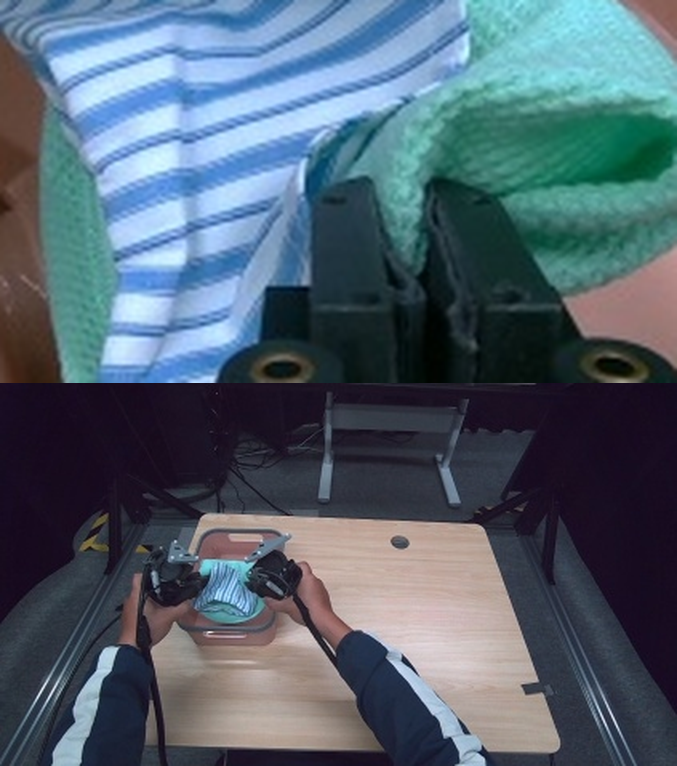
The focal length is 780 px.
far object the spot at pixel (212, 299) vs the spot at pixel (313, 345): The spot at pixel (212, 299).
far object the green cloth at (578, 127) vs the striped cloth at (238, 44): The striped cloth.
far object the spot at pixel (163, 59) vs the spot at pixel (513, 320): The spot at pixel (163, 59).
viewer distance to the spot at pixel (302, 8): 4.9 inches.
the spot at pixel (556, 124) distance from viewpoint: 4.1 inches.
